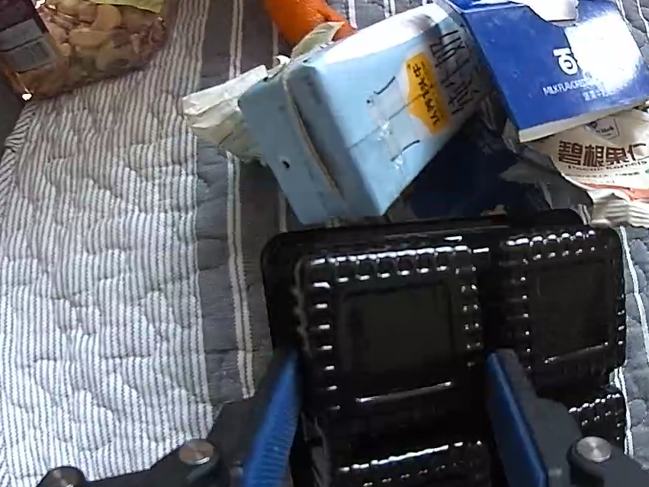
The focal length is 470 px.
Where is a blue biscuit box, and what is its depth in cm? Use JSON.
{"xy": [351, 120], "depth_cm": 12.5}
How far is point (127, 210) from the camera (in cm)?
19.0
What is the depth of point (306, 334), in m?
0.107
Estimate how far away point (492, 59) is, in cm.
14.7
